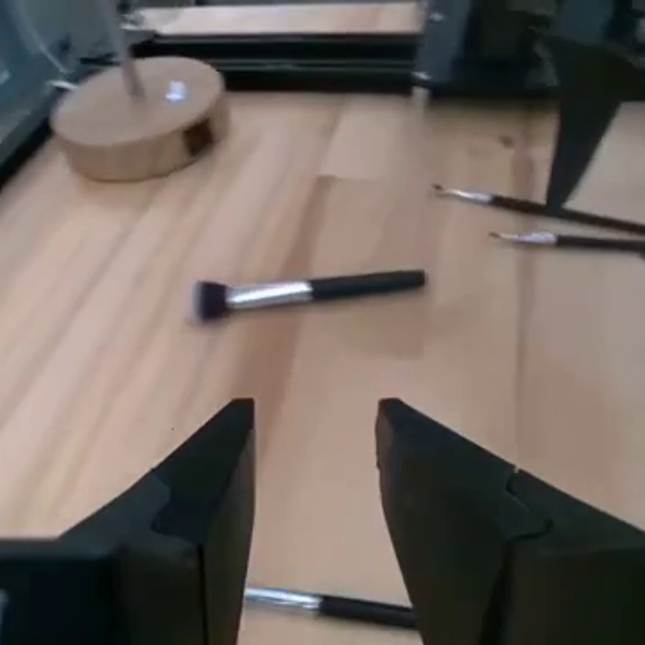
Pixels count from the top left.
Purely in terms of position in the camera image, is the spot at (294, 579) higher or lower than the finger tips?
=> lower
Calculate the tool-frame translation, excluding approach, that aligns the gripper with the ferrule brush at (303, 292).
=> right 0.011 m; down 0.039 m
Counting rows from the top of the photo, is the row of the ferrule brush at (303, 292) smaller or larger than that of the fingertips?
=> smaller
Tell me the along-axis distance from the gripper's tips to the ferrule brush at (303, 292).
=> 0.223 m
